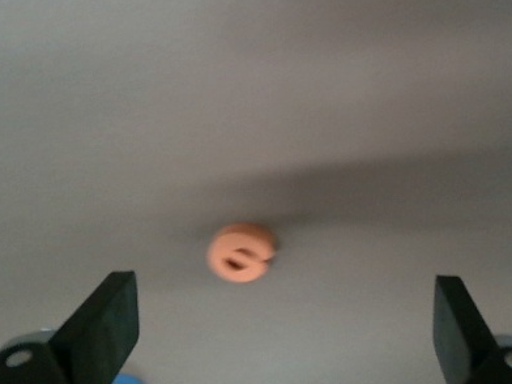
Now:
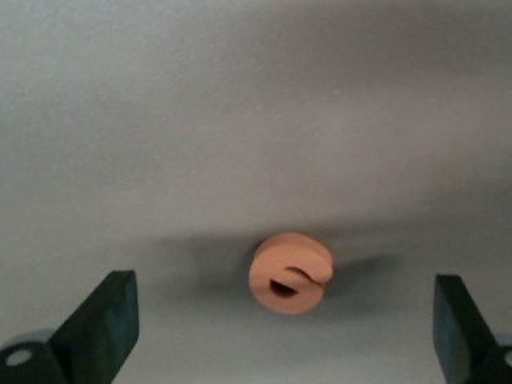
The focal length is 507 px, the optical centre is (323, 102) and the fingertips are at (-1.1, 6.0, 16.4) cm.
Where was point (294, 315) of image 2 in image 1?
[244, 282]
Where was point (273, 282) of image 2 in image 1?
[227, 260]
